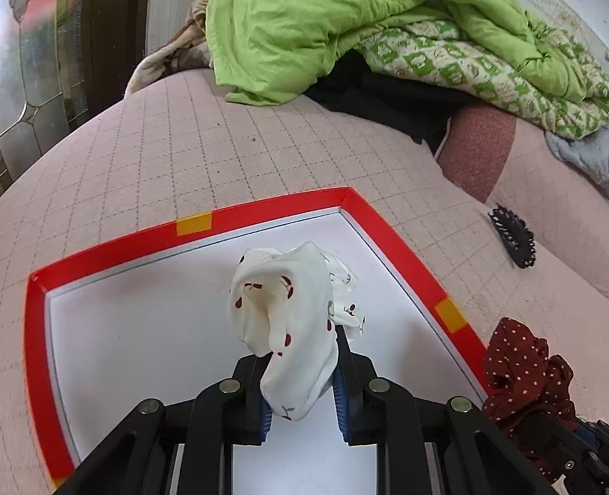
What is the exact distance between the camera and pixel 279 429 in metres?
0.117

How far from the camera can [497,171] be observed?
36.8cm

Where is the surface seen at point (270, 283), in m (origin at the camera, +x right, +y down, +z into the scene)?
(-0.012, 0.012, 0.094)

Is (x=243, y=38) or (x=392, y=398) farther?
(x=243, y=38)

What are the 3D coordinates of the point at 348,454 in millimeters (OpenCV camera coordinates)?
(24, 112, 113)

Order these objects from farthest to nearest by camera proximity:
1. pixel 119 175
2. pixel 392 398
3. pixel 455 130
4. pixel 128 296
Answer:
pixel 455 130, pixel 119 175, pixel 128 296, pixel 392 398

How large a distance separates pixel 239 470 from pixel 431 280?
175 millimetres

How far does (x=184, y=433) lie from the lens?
61 mm

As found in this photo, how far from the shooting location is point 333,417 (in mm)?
127

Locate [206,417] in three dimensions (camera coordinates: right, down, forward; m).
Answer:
(-0.028, 0.047, 0.061)

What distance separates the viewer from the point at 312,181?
0.885 feet

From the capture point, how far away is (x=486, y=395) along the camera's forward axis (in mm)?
146

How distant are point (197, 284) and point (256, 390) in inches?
3.98

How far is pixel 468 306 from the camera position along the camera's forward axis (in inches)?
8.62

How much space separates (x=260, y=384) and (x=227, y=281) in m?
0.098

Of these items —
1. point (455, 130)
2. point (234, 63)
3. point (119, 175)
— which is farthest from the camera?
point (455, 130)

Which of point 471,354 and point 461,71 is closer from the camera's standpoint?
point 471,354

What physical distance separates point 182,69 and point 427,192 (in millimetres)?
504

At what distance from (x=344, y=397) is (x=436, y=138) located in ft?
1.613

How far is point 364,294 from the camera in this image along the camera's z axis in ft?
0.623

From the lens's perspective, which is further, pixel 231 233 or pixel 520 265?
pixel 520 265

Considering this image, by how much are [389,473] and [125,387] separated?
0.446 feet

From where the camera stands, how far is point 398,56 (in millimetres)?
330
